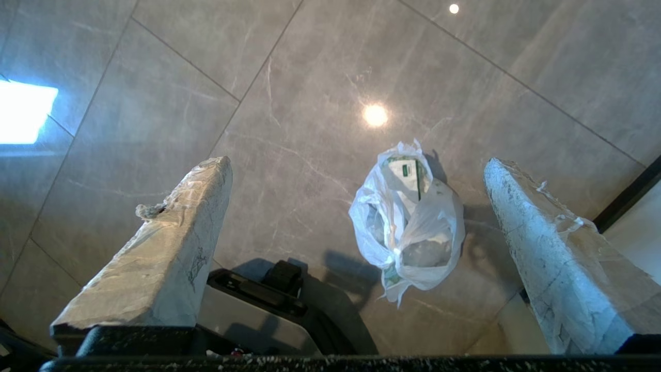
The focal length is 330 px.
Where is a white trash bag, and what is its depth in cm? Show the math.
Pixel: (407, 208)
Opposite edges: (374, 166), (440, 281)
Span in the image = √((440 - 374)² + (281 - 166)²) = 133 px
True span ≈ 21.5 cm
Depth = focal length · true span / span in the image = 330 · 21.5 / 133 = 53.3 cm
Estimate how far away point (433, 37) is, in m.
0.76
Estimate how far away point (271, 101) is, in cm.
87.5
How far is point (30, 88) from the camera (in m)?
1.07
